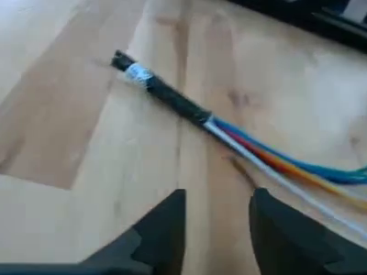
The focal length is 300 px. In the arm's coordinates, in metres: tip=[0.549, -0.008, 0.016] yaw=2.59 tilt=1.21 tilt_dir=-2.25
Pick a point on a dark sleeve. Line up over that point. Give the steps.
Dark sleeve: at (168, 92)
Where the gripper would land: (194, 240)
Error right in the picture ≈ -0.020 m
Error up in the picture ≈ 0.090 m
Picture right, in the arm's axes = (cos(yaw), sin(yaw)) = (cos(2.59), sin(2.59)) = (-0.852, 0.524)
Picture up, in the arm's axes = (-sin(yaw), cos(yaw)) = (-0.524, -0.852)
Move = error right × picture right + error up × picture up = -0.020 × (-0.852, 0.524) + 0.090 × (-0.524, -0.852) = (-0.030, -0.087) m
Target = tip + move = (0.549, -0.008) + (-0.030, -0.087) = (0.519, -0.095) m
Distance to move = √((-0.030)² + (-0.087)²) = 0.092 m
Already lined up (within 0.02 m)? 0.092 ≥ 0.02, so no
